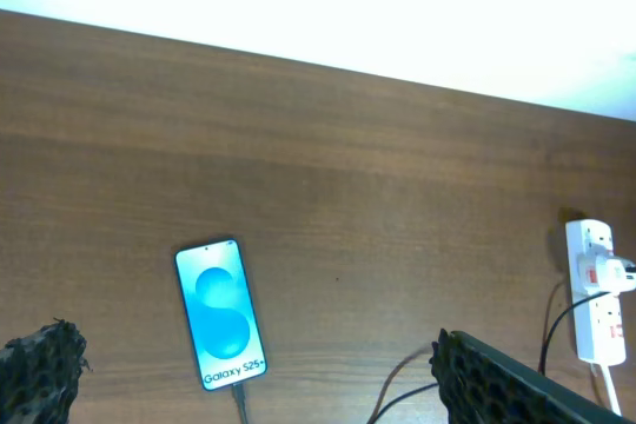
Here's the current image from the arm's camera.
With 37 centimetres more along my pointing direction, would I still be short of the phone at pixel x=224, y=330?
No
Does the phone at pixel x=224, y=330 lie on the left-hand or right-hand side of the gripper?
Left
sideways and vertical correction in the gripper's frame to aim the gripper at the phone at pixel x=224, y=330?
Left 4.7 centimetres, down 23.8 centimetres
